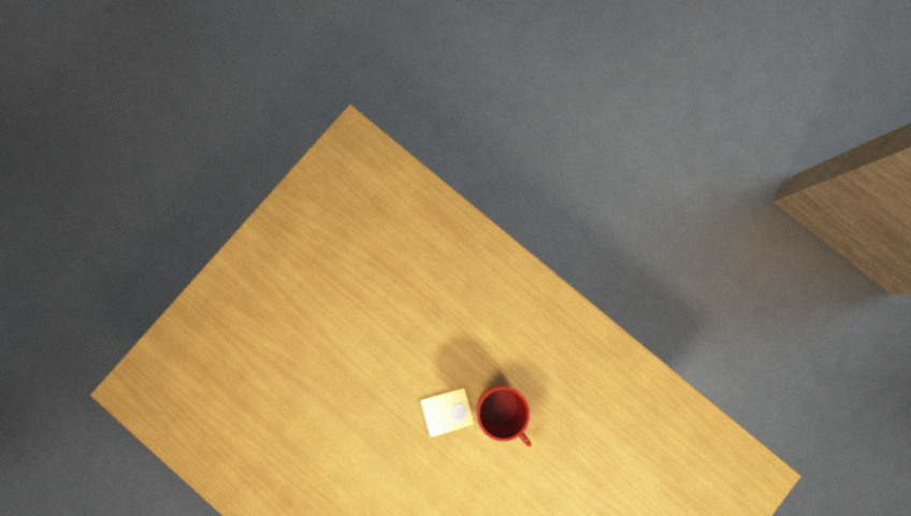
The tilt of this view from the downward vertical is 7 deg.
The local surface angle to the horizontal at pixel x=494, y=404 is 0 deg.
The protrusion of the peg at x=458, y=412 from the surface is 0.7 cm.
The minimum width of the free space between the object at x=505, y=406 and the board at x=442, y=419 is 1.3 cm.
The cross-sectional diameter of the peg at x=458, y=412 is 3.3 cm.
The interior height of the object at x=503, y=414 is 11.2 cm.
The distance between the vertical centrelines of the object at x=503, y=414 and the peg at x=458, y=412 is 7.7 cm.
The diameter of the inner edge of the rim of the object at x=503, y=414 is 8.1 cm.
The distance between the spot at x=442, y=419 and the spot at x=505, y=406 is 12.2 cm.
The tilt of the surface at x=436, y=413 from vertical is 89 deg.
